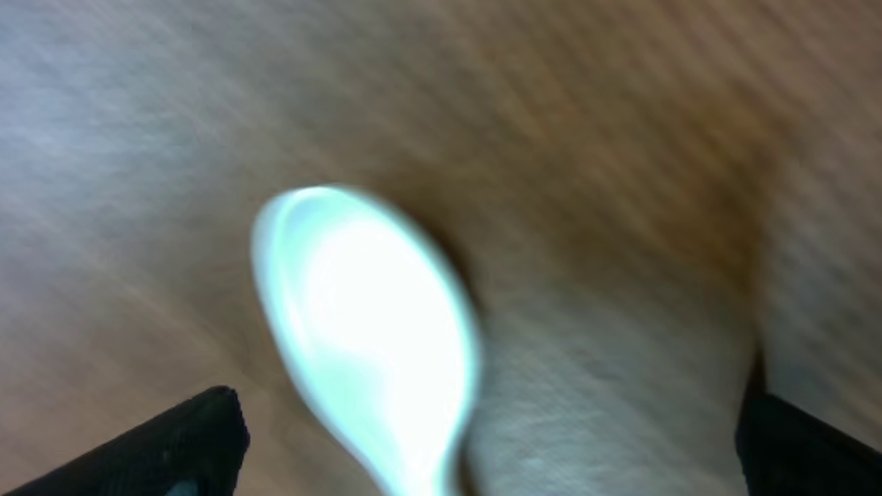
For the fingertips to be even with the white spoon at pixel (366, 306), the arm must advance 7 mm.
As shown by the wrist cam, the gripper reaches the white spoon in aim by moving up.
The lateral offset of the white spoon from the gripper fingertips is 23 mm left.
